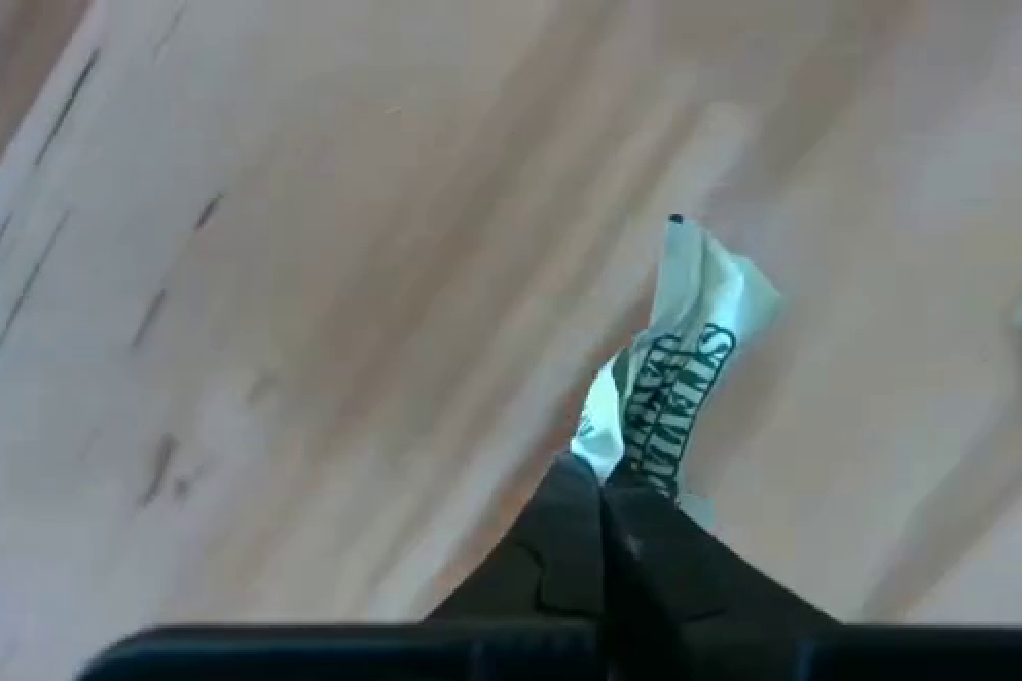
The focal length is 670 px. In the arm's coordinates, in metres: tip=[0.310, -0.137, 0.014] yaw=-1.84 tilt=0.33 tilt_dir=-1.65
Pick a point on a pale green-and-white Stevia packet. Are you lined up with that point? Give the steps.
Pale green-and-white Stevia packet: pixel (718, 299)
Going straight down, the gripper lands at: (565, 457)
Error right in the image ≈ 0.025 m
Error up in the image ≈ 0.030 m
Image right, in the arm's axes = (cos(yaw), sin(yaw)) = (cos(-1.84), sin(-1.84)) = (-0.266, -0.964)
Image up, in the arm's axes = (-sin(yaw), cos(yaw)) = (0.964, -0.266)
Move = error right × image right + error up × image up = 0.025 × (-0.266, -0.964) + 0.030 × (0.964, -0.266) = (0.022, -0.032) m
New position = tip + move = (0.310, -0.137) + (0.022, -0.032) = (0.332, -0.169) m
Distance to move = √(0.022² + (-0.032)²) = 0.039 m
Lined up (within 0.02 m)? 0.039 ≥ 0.02, so no
